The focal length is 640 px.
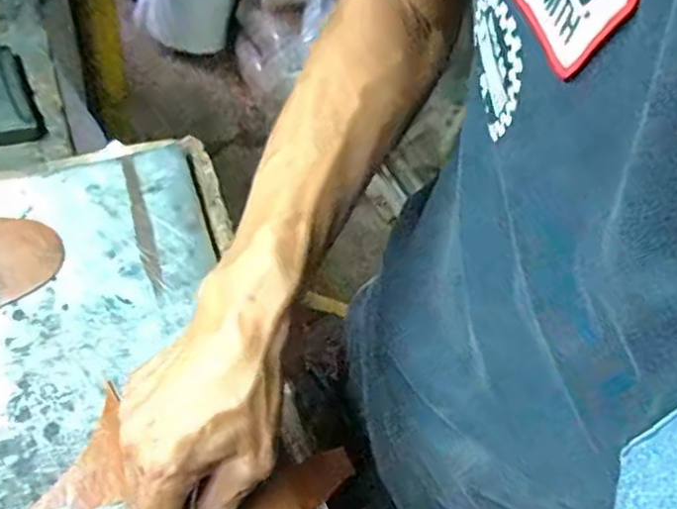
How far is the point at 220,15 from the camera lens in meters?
2.25

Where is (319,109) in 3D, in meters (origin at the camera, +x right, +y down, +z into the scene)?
(-0.011, -0.079, 0.363)

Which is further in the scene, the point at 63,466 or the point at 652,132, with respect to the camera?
the point at 63,466

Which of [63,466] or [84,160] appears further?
[84,160]

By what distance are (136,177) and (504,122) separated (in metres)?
0.35

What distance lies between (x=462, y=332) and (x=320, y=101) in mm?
149

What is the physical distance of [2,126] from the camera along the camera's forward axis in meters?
0.60

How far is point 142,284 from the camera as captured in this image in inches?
18.43

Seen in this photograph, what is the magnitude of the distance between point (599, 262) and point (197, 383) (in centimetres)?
19.1

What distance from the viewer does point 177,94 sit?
2280 millimetres

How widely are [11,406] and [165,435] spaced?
0.17 meters

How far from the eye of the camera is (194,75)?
2.27 meters

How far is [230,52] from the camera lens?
234.0 centimetres

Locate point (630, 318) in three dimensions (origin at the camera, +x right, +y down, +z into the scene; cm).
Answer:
(9.1, 2.0, 20.3)

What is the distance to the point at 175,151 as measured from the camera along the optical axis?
553 millimetres

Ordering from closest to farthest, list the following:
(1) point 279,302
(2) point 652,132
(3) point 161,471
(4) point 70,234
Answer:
1. (2) point 652,132
2. (3) point 161,471
3. (1) point 279,302
4. (4) point 70,234

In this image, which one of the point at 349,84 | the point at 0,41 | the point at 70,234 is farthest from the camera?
the point at 0,41

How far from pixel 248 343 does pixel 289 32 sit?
1.69 m

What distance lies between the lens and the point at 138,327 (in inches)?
17.62

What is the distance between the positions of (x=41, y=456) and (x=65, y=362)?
2.59 inches

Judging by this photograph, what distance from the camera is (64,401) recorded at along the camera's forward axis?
409 millimetres

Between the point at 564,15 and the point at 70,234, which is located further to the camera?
the point at 70,234

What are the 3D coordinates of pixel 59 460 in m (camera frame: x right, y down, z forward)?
(-0.175, 0.129, 0.385)
